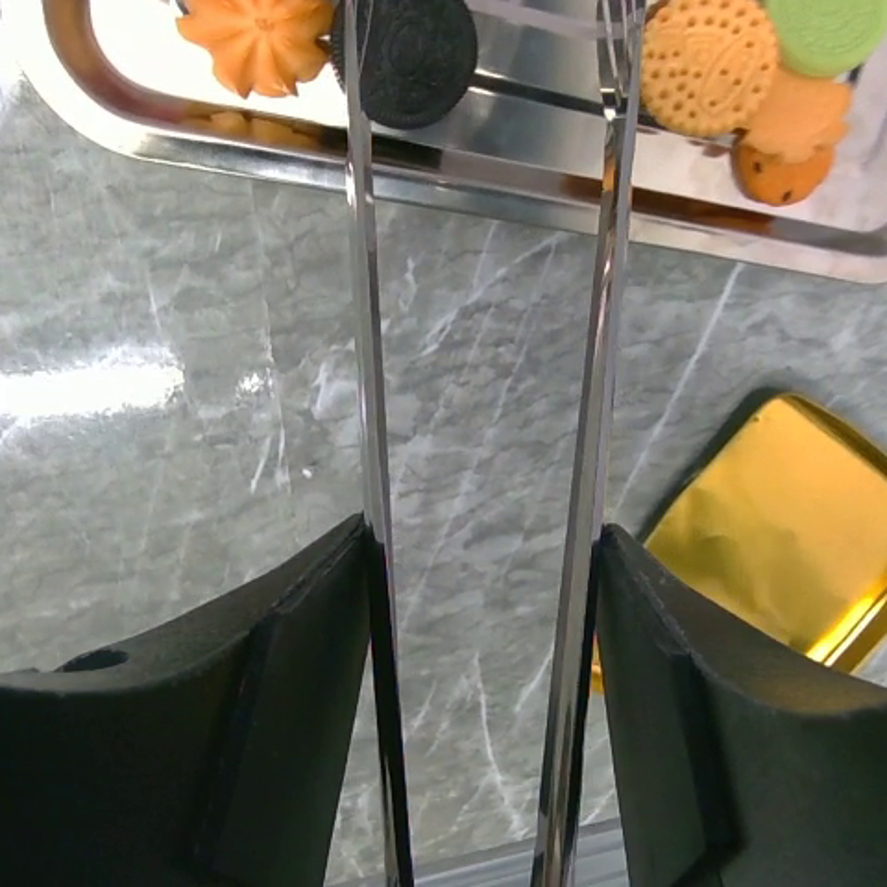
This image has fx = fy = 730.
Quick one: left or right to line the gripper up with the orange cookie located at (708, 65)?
right
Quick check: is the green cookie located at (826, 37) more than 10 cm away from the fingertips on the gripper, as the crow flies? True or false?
true
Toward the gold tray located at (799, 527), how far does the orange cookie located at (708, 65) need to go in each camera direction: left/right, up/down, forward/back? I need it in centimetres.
right by 8, down by 17 and forward by 13
